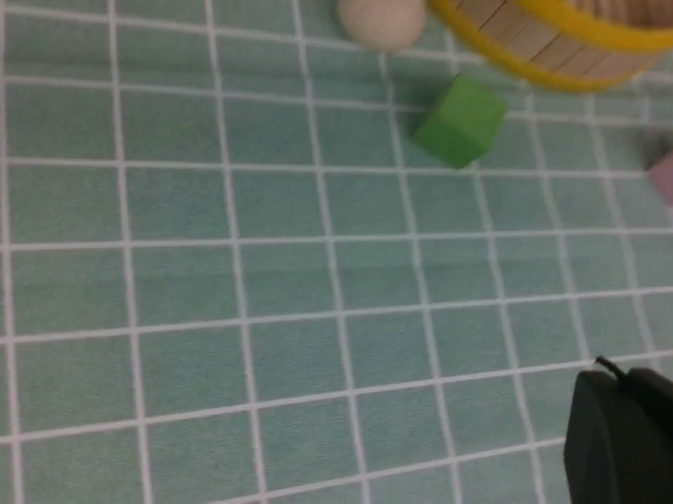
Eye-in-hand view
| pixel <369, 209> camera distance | 338 millimetres |
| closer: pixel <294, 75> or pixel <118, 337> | Pixel <118, 337> |
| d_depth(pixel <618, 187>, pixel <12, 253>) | 119 millimetres |
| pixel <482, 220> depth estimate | 359 millimetres |
